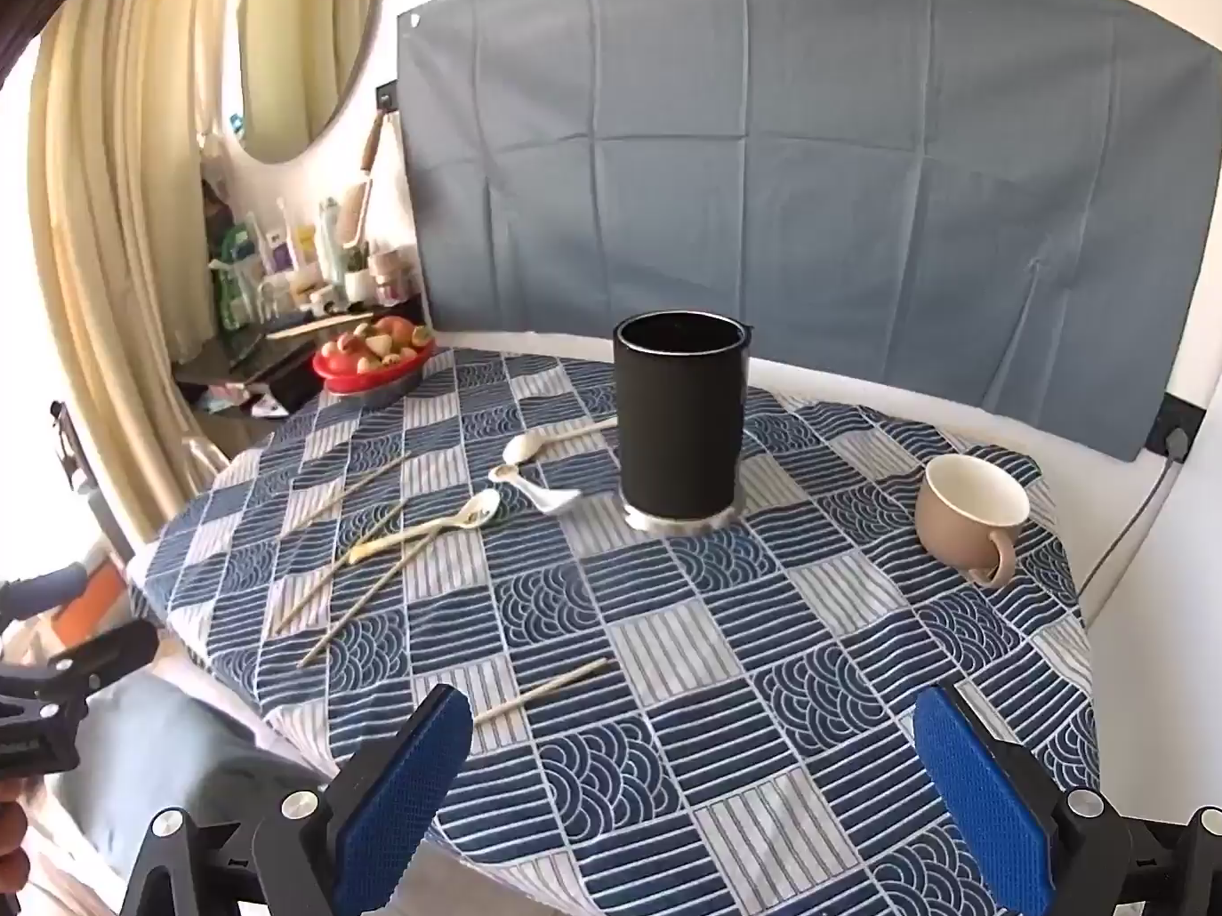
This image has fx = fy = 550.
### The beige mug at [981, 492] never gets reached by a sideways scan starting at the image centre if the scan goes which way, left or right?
left

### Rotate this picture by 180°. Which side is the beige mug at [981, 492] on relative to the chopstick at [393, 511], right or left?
left

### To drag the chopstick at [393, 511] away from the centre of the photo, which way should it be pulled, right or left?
left

